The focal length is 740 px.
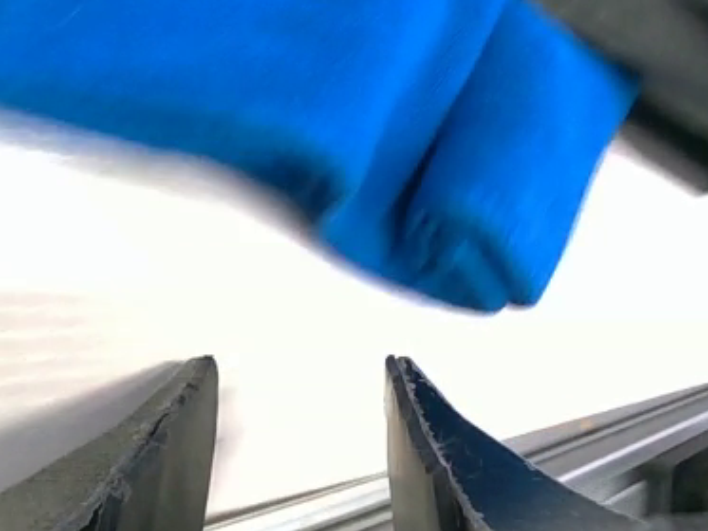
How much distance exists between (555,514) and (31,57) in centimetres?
9.8

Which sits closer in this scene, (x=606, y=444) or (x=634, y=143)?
(x=634, y=143)

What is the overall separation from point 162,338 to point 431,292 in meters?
0.066

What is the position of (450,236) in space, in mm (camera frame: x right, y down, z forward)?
(22, -7, 167)

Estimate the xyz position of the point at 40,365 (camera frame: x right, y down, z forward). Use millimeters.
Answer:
(-54, 17, 127)

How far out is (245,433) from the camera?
163 millimetres

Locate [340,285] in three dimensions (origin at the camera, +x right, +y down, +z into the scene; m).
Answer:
(-0.003, 0.005, 0.183)

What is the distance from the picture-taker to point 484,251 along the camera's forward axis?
168 mm

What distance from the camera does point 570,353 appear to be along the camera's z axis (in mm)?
280

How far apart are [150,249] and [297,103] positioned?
0.040 m

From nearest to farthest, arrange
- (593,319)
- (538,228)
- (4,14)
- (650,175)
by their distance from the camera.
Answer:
1. (4,14)
2. (538,228)
3. (593,319)
4. (650,175)

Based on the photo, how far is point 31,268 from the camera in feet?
0.409

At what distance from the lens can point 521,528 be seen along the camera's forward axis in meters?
0.072

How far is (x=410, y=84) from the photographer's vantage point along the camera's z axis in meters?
0.161

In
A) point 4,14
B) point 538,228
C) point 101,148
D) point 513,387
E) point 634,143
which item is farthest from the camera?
point 513,387

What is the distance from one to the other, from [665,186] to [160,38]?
11.20 inches

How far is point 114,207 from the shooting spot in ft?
0.445

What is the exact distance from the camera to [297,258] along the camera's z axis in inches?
6.74

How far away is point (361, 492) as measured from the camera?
0.638ft

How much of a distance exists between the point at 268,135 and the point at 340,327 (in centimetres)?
6.4

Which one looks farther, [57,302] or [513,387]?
[513,387]

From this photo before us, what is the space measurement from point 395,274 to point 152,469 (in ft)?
0.318

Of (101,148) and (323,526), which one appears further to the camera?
(323,526)
